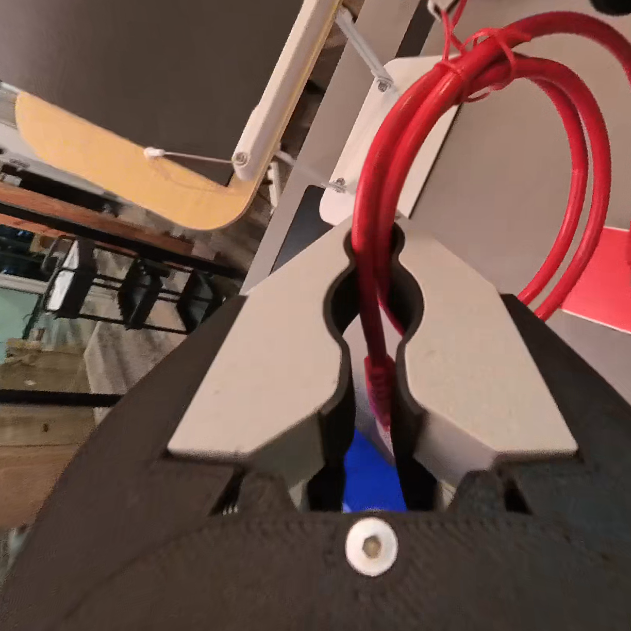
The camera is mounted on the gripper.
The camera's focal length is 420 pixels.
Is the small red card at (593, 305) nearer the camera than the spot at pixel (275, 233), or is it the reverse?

The small red card at (593, 305).

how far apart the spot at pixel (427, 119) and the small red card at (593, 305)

Approx. 8.6 inches.

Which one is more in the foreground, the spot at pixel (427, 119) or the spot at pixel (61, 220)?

The spot at pixel (427, 119).

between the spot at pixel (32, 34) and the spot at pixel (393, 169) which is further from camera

The spot at pixel (32, 34).

